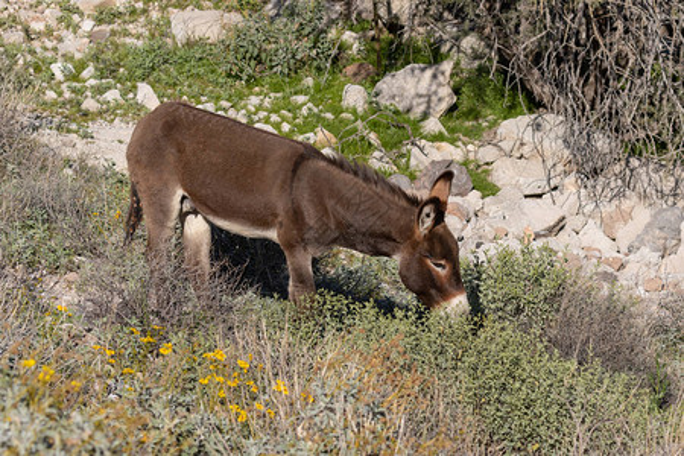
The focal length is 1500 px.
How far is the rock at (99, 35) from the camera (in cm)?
2351.6
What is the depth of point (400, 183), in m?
17.57
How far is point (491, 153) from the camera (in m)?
19.28
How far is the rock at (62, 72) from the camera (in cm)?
2164.1
